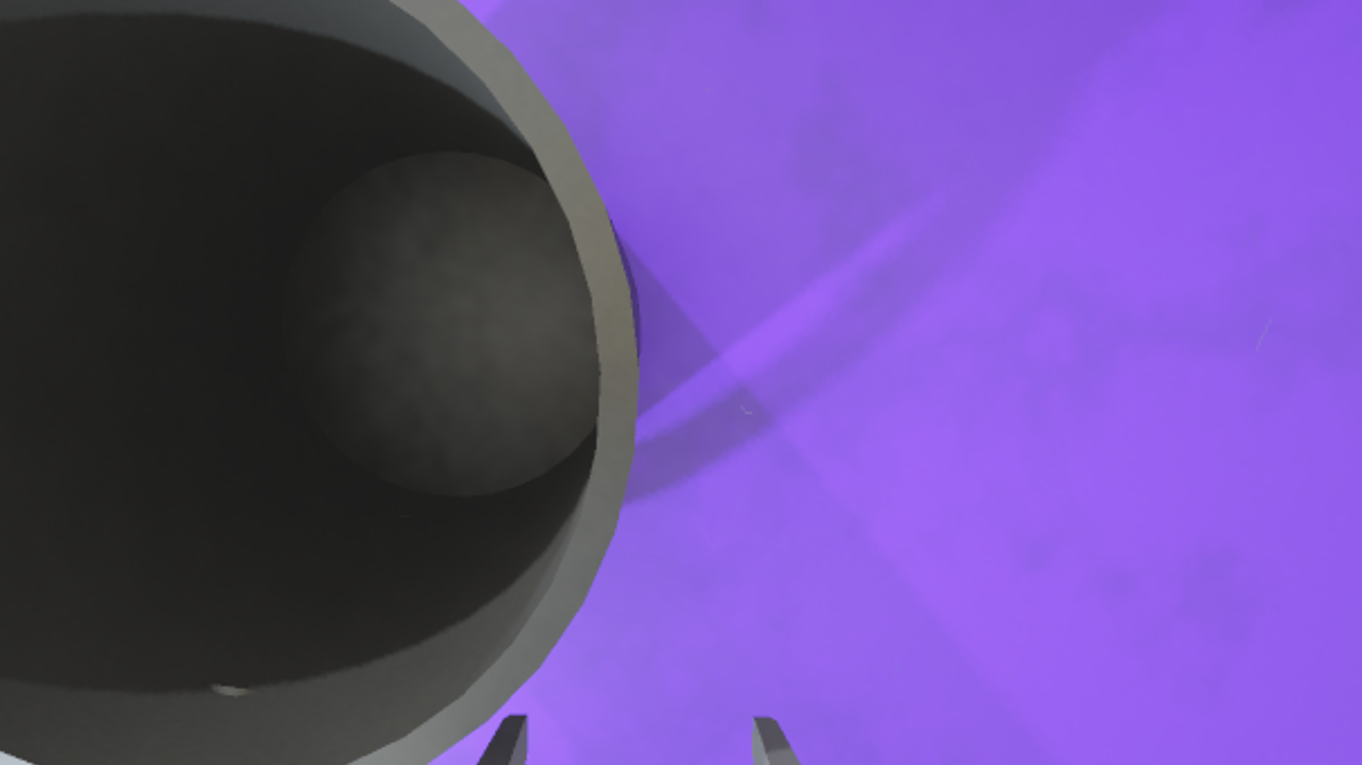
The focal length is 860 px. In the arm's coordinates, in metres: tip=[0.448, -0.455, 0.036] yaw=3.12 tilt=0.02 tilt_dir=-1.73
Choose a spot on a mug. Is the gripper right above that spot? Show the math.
Mug: pixel (251, 394)
Where the gripper would land: (640, 513)
Error right in the image ≈ -0.070 m
Error up in the image ≈ 0.027 m
Image right, in the arm's axes = (cos(yaw), sin(yaw)) = (cos(3.12), sin(3.12)) = (-1.000, 0.022)
Image up, in the arm's axes = (-sin(yaw), cos(yaw)) = (-0.022, -1.000)
Move = error right × image right + error up × image up = -0.070 × (-1.000, 0.022) + 0.027 × (-0.022, -1.000) = (0.069, -0.029) m
Target = tip + move = (0.448, -0.455) + (0.069, -0.029) = (0.517, -0.484) m
Length of the move = √(0.069² + (-0.029)²) = 0.075 m
Lined up (within 0.02 m)? 0.075 ≥ 0.02, so no
